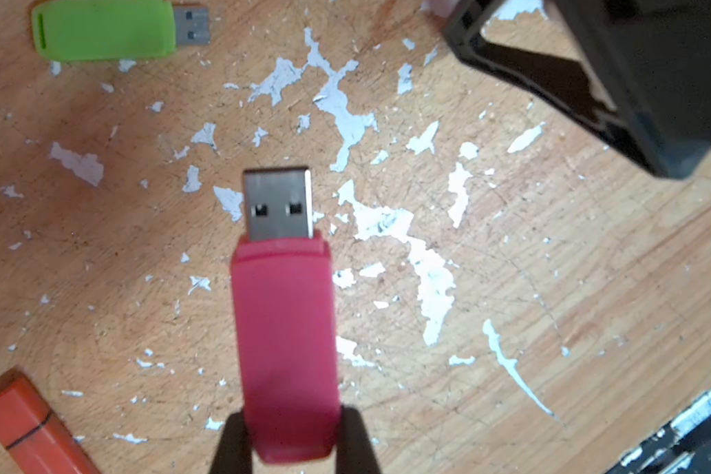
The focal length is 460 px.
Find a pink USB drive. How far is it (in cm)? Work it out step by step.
Location: (284, 258)
Endpoints: (235, 319), (334, 311)
Apparent size = √((334 − 235)² + (319 − 311)²) = 99 px
Real size ≈ 1.7 cm
Depth = focal length × real size ÷ apparent size = 460 × 1.7 ÷ 99 = 7.9 cm
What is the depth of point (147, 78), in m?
0.159
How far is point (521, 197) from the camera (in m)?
0.180
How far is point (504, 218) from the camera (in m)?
0.180
